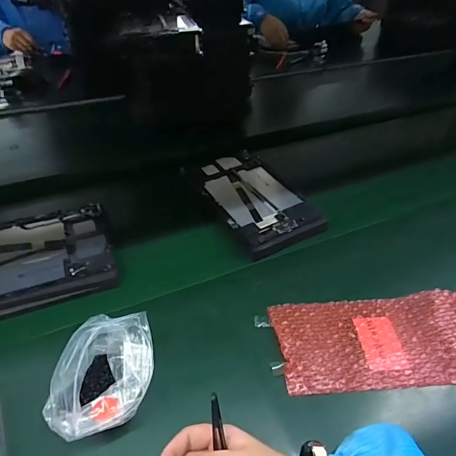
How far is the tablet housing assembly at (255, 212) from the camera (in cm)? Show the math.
Edges: (181, 169), (327, 227)
True size: about 27.9 cm
Size in pixels = sqrt((327 - 181)^2 + (227 - 169)^2) = 157 px
Focal length: about 360 px
Distance from the camera = focal length * true size / size in pixels = 360 * 27.9 / 157 = 64.0 cm
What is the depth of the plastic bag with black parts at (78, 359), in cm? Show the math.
Edges: (131, 314), (72, 441)
True size: about 14.3 cm
Size in pixels = sqrt((131 - 72)^2 + (441 - 314)^2) = 140 px
Distance from the camera = focal length * true size / size in pixels = 360 * 14.3 / 140 = 36.8 cm
